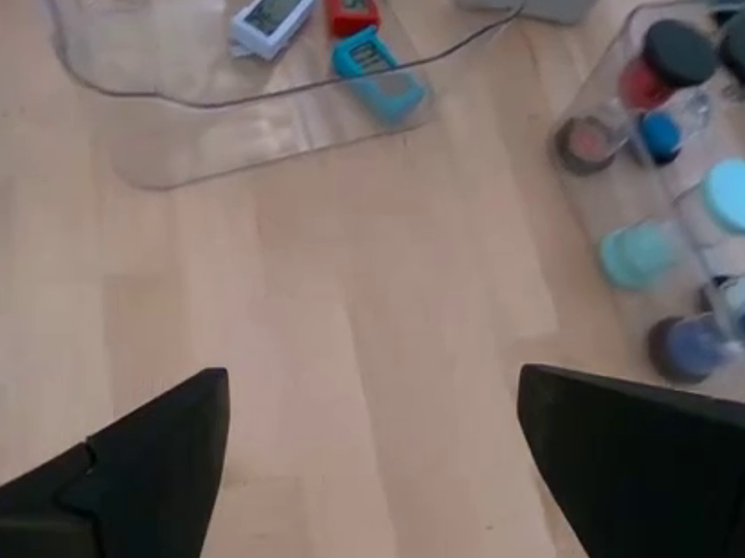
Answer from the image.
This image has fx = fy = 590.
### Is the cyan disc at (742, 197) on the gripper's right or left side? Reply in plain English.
To reach the cyan disc at (742, 197), the hand has to go right.

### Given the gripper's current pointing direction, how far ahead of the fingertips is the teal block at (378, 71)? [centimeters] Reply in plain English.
For the fingertips to be even with the teal block at (378, 71), the arm must advance 34.0 centimeters.

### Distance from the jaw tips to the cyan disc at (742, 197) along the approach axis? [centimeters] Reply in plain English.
The forward distance from the fingertips along the approach axis to the cyan disc at (742, 197) is 22.0 centimeters.

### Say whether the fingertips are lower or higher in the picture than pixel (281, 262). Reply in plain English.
The fingertips are lower in the picture.

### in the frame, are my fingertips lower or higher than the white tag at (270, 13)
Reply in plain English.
The fingertips are lower in the frame.

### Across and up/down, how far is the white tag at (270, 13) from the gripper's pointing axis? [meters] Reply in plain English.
To center the white tag at (270, 13) on the tool axis, the gripper moves 0.051 meters left and 0.096 meters up.

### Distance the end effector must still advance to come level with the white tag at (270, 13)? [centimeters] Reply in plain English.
Measured along the approach axis, the fingertips are short of the white tag at (270, 13) by 35.0 centimeters.

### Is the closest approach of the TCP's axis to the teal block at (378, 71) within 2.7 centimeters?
No.

